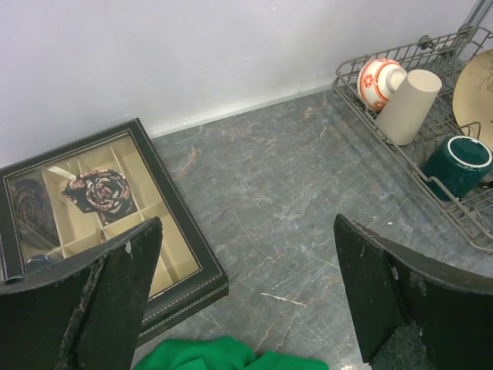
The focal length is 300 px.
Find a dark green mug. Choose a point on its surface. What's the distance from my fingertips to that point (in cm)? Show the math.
Where the fingertips would meet: pixel (247, 223), depth ≈ 14.9 cm
Dark green mug: pixel (461, 161), depth ≈ 48.1 cm
Forward = object depth - fingertip depth = 48.1 - 14.9 = 33.2 cm
Right of the fingertips ≈ 34.0 cm
Down from the fingertips ≈ -5.8 cm
Distance = sqrt(forward^2 + right^2 + down^2) = sqrt(33.2^2 + 34.0^2 + (-5.8)^2) = 47.9 cm
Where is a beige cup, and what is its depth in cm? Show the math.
Position in the image: (401, 119)
Opposite edges: (394, 94), (425, 115)
Size in pixels = sqrt((425 - 394)^2 + (115 - 94)^2) = 37 px
Real size ≈ 7.0 cm
Distance from the camera = focal length * real size / size in pixels = 300 * 7.0 / 37 = 56.8 cm
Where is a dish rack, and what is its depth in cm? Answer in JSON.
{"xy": [444, 55], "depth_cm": 79.9}
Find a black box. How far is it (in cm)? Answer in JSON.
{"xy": [69, 198], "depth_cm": 45.5}
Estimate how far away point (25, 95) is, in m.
0.47
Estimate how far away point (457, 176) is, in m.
0.49
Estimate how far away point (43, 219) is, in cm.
45.0
